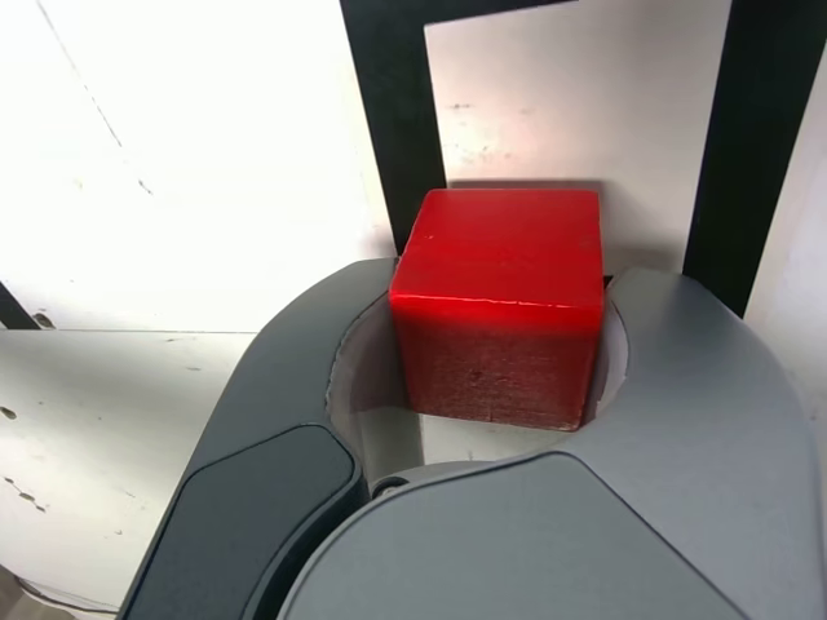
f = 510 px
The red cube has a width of 4.0 centimetres.
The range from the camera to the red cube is 9.5 centimetres.
